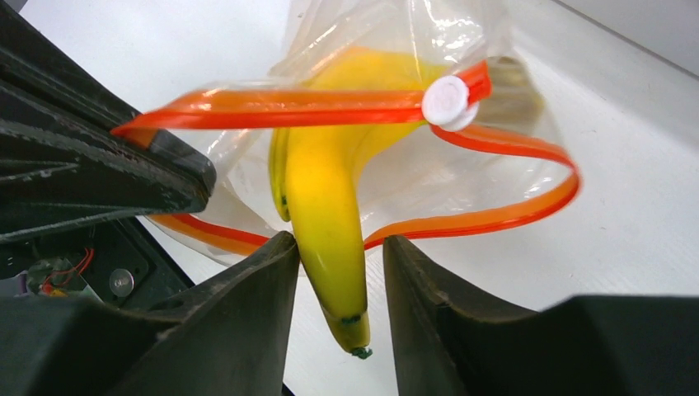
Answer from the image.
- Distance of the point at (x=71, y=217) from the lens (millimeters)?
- Estimated at 118 mm.
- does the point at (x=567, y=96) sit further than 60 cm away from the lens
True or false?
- False.
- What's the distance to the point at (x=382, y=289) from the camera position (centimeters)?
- Maybe 32.6 cm.
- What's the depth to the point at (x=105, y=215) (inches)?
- Somewhere near 4.7 in.
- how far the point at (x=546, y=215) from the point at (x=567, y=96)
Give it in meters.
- My estimate is 0.102 m.
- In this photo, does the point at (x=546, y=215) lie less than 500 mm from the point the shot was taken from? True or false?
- True.
